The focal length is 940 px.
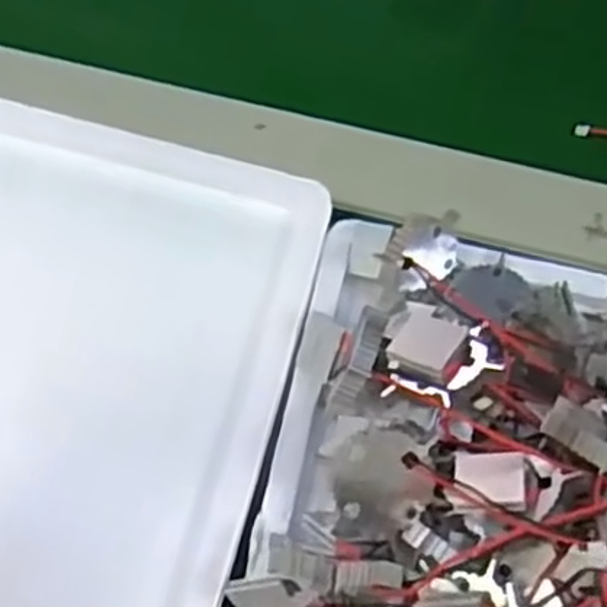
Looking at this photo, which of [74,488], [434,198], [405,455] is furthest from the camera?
[434,198]

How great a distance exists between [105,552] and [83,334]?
0.081 m

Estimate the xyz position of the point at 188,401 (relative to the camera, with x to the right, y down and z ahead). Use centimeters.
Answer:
(-4.1, 3.5, 33.4)

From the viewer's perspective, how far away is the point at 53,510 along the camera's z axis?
0.315 metres

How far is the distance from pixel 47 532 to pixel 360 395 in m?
0.113

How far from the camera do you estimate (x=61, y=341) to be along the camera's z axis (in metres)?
0.344

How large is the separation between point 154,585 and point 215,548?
24 millimetres

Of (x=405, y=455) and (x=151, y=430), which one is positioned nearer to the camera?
(x=405, y=455)

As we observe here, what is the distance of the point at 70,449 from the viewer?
0.325m

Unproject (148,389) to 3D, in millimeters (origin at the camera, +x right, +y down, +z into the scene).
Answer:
(-55, 31, 337)

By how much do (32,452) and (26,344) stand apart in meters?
0.041

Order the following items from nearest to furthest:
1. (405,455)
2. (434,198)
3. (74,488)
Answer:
1. (405,455)
2. (74,488)
3. (434,198)

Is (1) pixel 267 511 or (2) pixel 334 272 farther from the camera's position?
(2) pixel 334 272

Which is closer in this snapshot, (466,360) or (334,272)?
(466,360)

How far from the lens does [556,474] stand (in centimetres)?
27.4

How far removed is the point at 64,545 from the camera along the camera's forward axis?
310 millimetres

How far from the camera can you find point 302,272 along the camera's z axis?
1.140 feet

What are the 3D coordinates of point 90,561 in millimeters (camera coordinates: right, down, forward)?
(-69, 84, 308)

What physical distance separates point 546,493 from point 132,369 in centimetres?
15.2

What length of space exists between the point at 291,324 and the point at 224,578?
0.091 meters

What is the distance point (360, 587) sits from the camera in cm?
27.8

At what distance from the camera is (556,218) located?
1.276 ft

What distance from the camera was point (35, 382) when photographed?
13.20 inches
